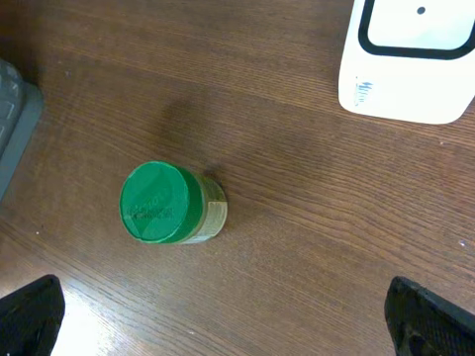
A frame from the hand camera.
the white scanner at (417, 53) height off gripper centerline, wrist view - Up 2.3 in.
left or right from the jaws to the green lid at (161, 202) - Left.
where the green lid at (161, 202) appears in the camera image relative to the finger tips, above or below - Above.
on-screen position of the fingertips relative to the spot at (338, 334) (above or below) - Above.
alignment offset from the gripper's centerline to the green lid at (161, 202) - Left 1.9 in, down 2.0 in.
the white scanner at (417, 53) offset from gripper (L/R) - Right 5.2 in.
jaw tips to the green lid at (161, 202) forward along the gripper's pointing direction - 5.9 in.
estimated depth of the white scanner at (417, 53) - 8.5 in.
